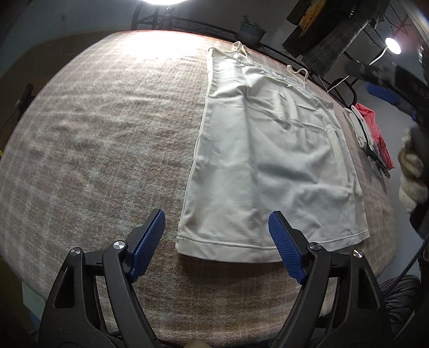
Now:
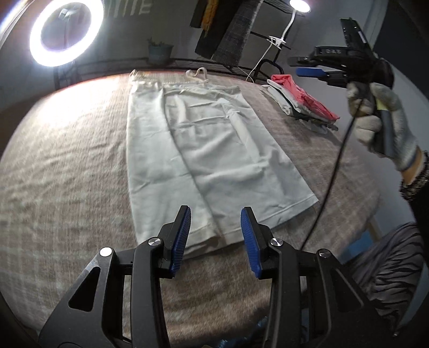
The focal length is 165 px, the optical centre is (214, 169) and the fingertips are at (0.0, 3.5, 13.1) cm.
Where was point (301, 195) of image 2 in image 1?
[362, 227]
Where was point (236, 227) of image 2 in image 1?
[323, 239]
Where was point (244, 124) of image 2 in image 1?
[339, 146]
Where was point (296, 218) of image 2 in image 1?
[356, 245]
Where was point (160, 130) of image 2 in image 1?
[276, 118]
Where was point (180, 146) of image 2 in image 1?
[294, 144]
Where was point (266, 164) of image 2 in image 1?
[351, 191]
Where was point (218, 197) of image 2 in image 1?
[319, 208]
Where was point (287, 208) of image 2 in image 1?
[354, 235]
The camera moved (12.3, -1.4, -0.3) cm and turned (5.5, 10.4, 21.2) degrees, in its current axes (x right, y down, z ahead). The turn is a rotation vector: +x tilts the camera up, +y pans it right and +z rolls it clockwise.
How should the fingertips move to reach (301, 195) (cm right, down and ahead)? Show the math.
Match in image 1: (362, 227)
Lens distortion: too large to triangulate
Depth ~ 25.7 cm
Right of the camera ~ 15.3 cm
Down from the camera ~ 4.7 cm
From the fingertips = (right, down, depth) - fingertips = (15.3, 4.7, 25.7) - (0.0, 3.5, 13.1) = (15.3, 1.2, 12.6) cm
Would the fingertips close on that exact spot? no
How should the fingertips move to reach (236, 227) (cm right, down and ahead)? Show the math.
Match in image 1: (323, 239)
Lens distortion: too large to triangulate
Depth ~ 20.2 cm
Right of the camera ~ 2.9 cm
Down from the camera ~ 7.5 cm
From the fingertips = (right, down, depth) - fingertips = (2.9, 7.5, 20.2) - (0.0, 3.5, 13.1) = (2.9, 4.0, 7.1) cm
Would the fingertips close on that exact spot? no
